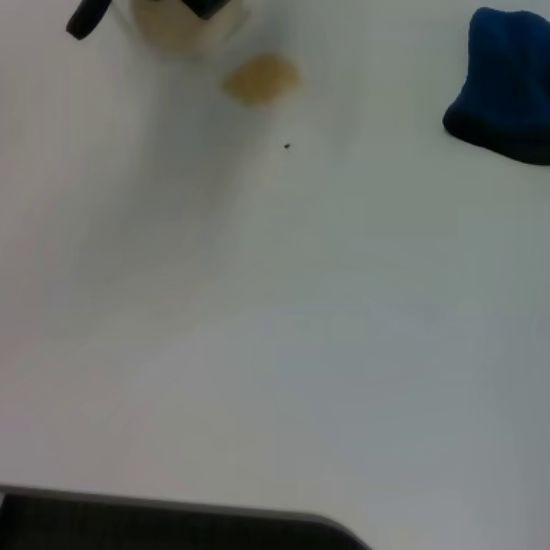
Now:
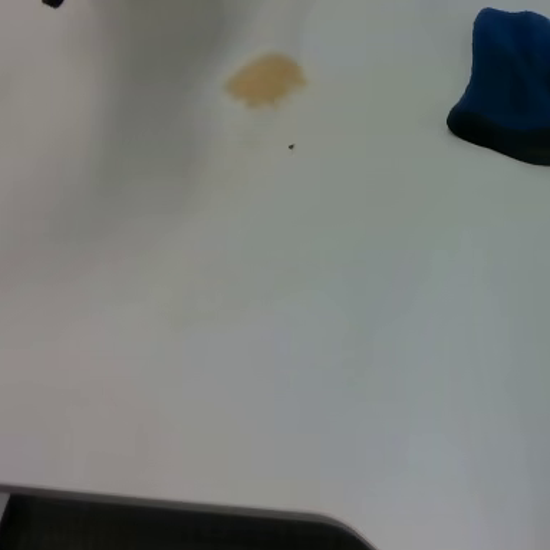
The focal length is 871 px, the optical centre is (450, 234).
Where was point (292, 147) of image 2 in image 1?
[288, 146]
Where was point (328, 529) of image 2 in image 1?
[324, 529]
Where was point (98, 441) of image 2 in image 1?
[94, 441]
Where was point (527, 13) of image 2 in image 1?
[524, 13]
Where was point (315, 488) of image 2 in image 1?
[311, 488]
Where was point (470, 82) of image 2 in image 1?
[466, 82]
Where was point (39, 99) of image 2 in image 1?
[35, 100]
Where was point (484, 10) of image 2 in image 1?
[480, 10]
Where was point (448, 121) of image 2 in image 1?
[444, 120]
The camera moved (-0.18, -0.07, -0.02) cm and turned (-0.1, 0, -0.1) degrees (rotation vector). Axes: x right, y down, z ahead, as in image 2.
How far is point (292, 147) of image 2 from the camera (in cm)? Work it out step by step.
Same point in image 1: (288, 146)
Lens distortion: small
With the camera's turn undone = (288, 146) rotated by (0.1, 0, 0.1) degrees = (288, 144)
Parallax in x = 288 - 292 = -4 px, too small to triangulate
Depth: about 58.5 cm
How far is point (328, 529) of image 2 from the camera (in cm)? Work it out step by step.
Same point in image 1: (324, 529)
Lens distortion: small
With the camera's turn undone = (324, 529) rotated by (0.1, 0, 0.1) degrees = (324, 527)
Parallax in x = 324 - 328 = -4 px, too small to triangulate
Depth: about 45.6 cm
